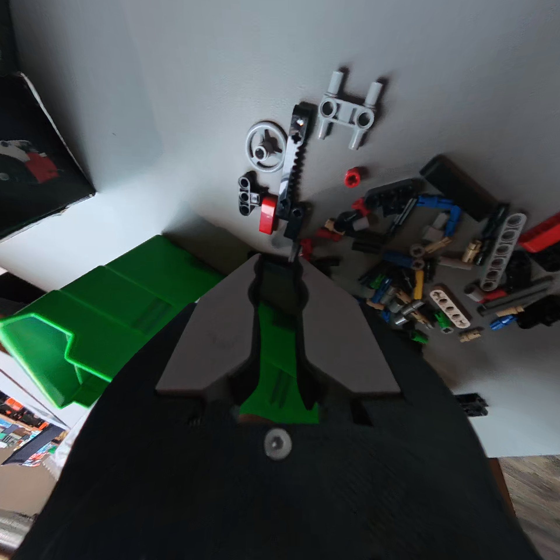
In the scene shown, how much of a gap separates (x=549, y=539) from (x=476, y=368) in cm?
437.0

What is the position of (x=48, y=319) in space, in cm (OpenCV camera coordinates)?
(-10.9, 1.9, 11.1)

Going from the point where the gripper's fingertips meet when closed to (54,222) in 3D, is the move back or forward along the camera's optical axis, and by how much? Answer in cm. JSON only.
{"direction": "forward", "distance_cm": 6.2}

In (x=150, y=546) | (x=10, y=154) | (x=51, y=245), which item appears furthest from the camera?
(x=51, y=245)

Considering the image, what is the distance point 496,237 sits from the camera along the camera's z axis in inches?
4.61

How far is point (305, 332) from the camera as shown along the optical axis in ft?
0.266

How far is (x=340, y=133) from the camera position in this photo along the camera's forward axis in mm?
110

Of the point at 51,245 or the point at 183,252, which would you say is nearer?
the point at 183,252

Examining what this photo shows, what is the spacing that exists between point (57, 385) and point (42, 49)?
23.8cm

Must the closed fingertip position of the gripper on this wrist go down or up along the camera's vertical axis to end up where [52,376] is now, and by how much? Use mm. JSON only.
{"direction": "down", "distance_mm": 91}

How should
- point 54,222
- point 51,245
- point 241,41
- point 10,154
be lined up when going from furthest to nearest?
point 51,245 > point 54,222 > point 10,154 > point 241,41

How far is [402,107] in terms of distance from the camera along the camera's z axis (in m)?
0.098

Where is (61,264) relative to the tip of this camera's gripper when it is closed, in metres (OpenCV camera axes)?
(-0.240, -0.002, 0.106)

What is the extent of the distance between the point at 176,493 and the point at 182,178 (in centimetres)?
15.4

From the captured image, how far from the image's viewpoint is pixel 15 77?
131mm

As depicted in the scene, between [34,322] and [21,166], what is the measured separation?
9.2 centimetres

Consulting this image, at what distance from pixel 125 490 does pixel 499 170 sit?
6.40 inches

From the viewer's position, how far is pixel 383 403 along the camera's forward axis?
0.201ft

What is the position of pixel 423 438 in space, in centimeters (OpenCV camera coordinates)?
(3.3, 3.7, 5.4)

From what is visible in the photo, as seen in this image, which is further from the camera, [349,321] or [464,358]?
[464,358]

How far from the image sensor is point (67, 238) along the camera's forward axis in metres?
0.224

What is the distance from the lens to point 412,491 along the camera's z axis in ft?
0.142

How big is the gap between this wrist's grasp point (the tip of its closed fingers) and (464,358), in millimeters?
164

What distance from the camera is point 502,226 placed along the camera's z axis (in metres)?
0.112

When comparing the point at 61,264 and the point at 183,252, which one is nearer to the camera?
the point at 183,252

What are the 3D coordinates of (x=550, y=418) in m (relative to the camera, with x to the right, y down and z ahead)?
(0.227, 0.116, 0.197)

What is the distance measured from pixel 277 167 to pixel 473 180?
93mm
